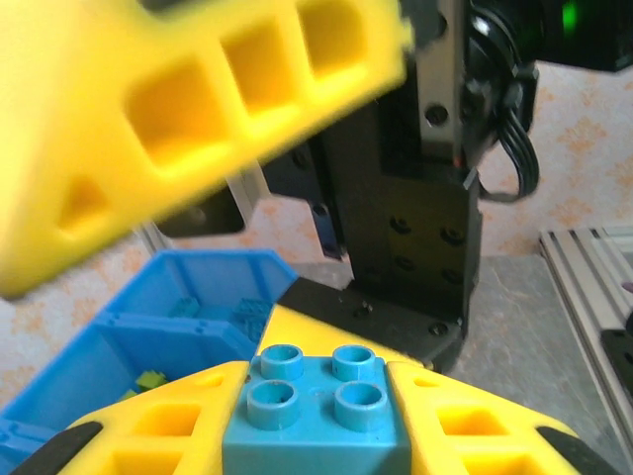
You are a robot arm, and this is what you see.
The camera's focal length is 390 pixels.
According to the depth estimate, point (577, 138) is 54.5 cm from the camera.
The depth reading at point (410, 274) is 12.6 cm.
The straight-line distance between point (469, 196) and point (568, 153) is 58.2 cm.
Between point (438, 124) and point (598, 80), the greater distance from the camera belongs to point (598, 80).
